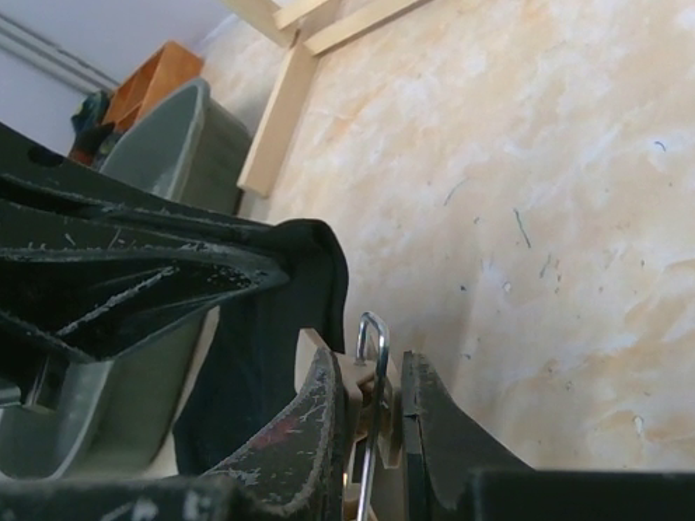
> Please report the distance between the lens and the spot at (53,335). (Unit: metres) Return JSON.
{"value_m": 0.206}
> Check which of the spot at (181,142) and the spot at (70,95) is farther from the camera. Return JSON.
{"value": "spot at (70,95)"}
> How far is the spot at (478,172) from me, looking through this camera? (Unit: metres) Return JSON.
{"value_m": 0.304}
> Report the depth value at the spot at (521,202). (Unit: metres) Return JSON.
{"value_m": 0.272}
